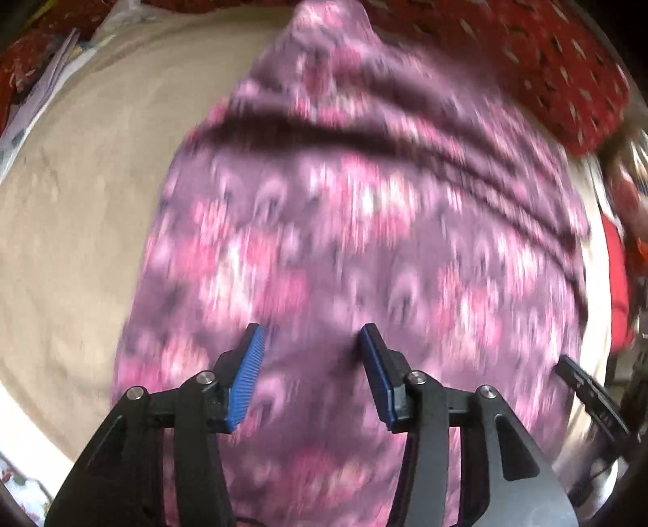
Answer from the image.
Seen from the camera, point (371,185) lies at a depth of 0.137 m.
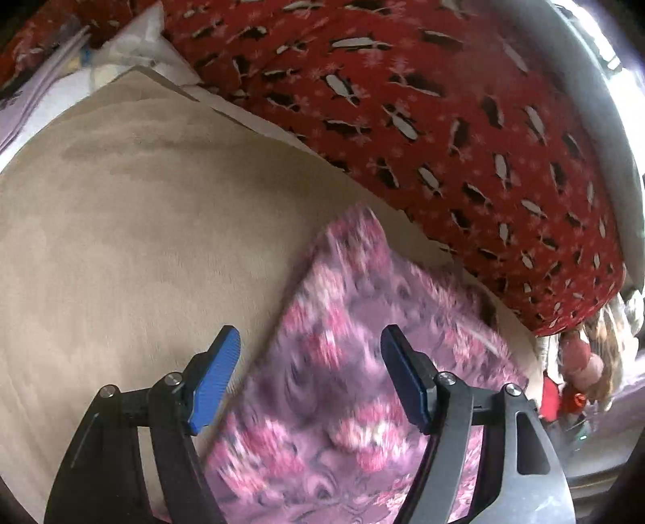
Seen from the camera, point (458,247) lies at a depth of 0.352 m.
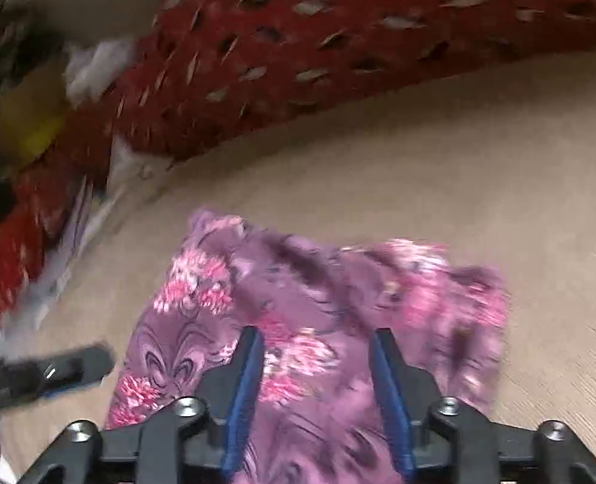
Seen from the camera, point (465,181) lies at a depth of 0.234 m.
